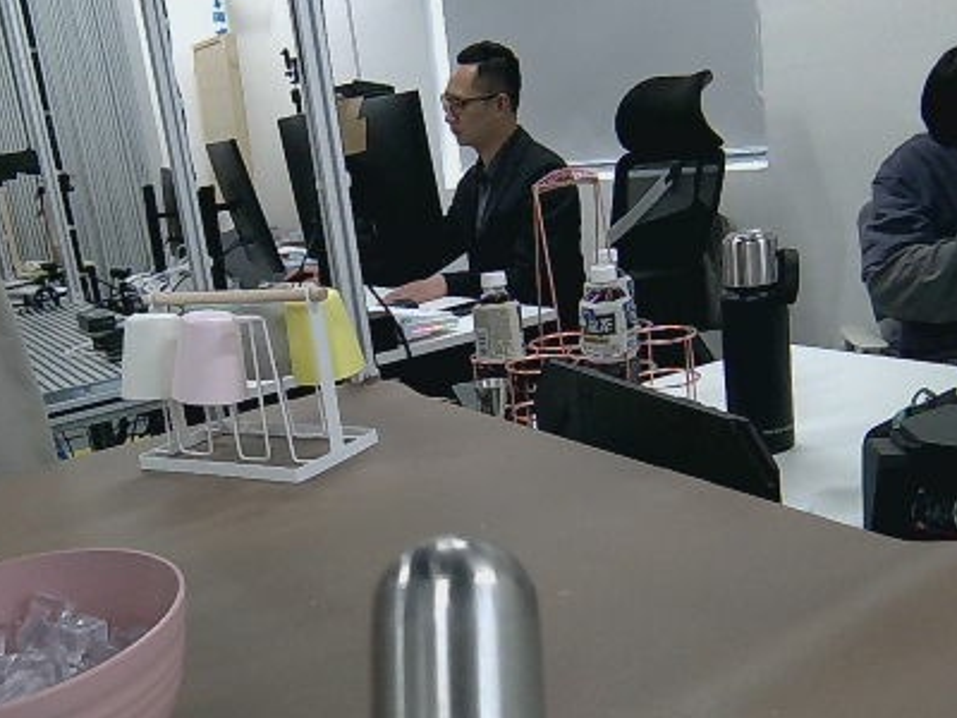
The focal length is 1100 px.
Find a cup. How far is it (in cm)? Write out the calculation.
Position in the image: (209, 357)
Endpoints: (210, 312), (210, 403)
Size in pixels = 403 - 312 = 91 px
True size ≈ 9.0 cm
Distance from the camera = focal length · true size / size in pixels = 1100 · 9.0 / 91 = 108.8 cm
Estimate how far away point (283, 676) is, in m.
0.676
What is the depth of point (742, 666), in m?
0.604
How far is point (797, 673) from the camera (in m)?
0.587
